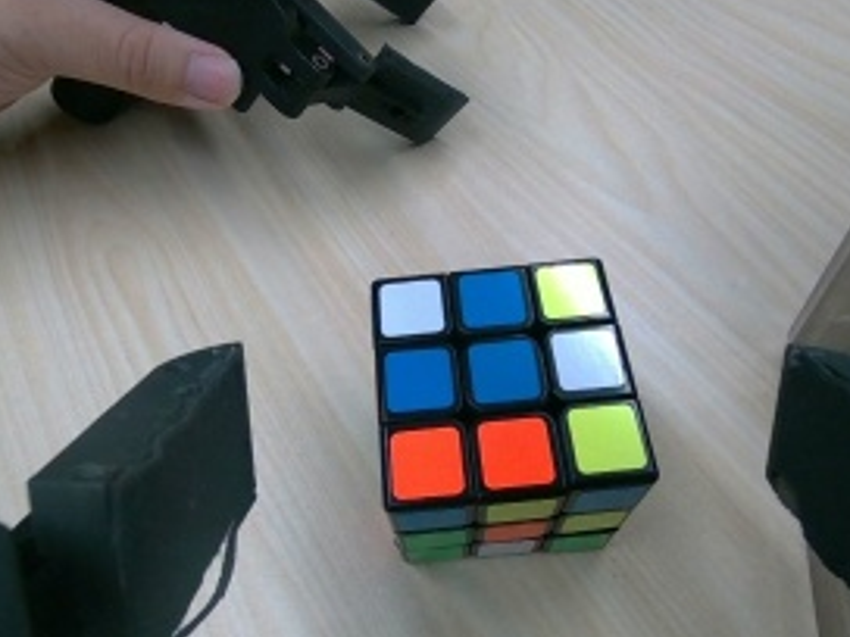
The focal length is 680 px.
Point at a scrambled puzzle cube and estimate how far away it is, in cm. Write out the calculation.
Location: (517, 451)
Endpoints: (383, 424), (635, 399)
Size in pixels = √((635 − 383)² + (424 − 399)²) = 253 px
True size ≈ 5.4 cm
Distance = focal length × true size ÷ size in pixels = 680 × 5.4 ÷ 253 = 14.5 cm
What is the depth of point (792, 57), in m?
0.28
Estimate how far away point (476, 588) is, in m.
0.18
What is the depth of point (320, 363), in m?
0.21
